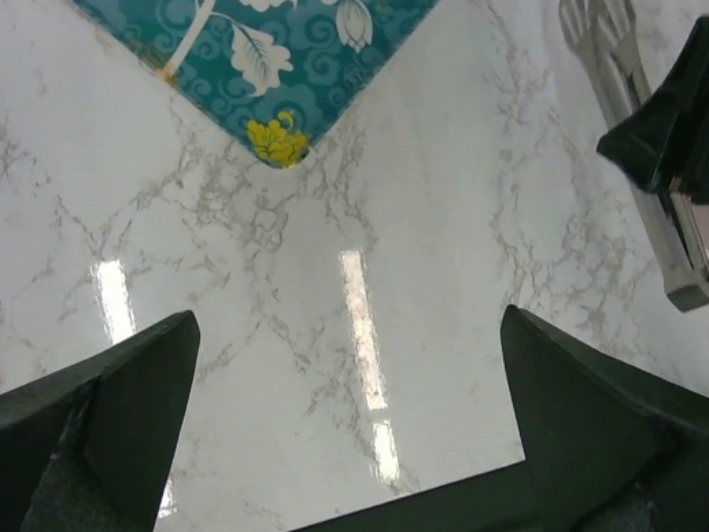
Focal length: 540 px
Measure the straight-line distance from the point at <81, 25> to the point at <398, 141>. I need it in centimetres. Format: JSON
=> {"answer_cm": 25.7}
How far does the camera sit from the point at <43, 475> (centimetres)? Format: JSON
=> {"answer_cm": 7.7}
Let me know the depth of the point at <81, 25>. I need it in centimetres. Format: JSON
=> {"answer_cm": 38.6}
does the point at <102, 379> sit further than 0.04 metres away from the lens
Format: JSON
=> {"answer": true}
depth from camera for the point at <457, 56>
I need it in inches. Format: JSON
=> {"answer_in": 18.2}
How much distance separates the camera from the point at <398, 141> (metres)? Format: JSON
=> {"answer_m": 0.453}
